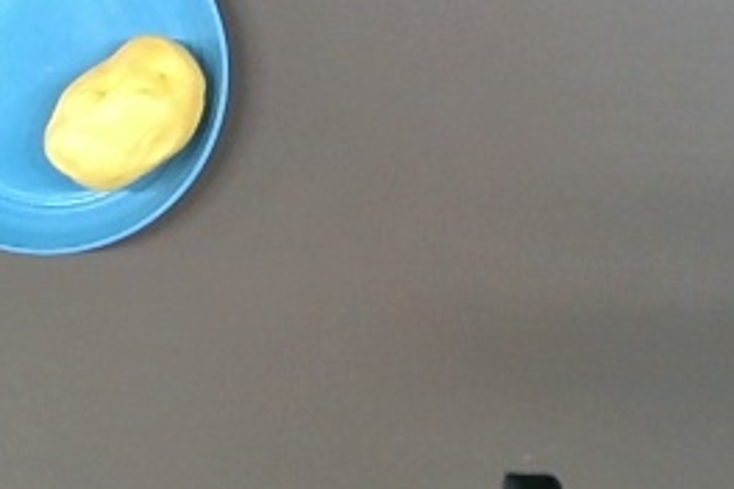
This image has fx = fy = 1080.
1. Which border of the image, left or right, is farther from the potato?
Right
2. With pixel x increasing to the right, is the potato's x-coordinate minus the image centre's x positive or negative?
Negative
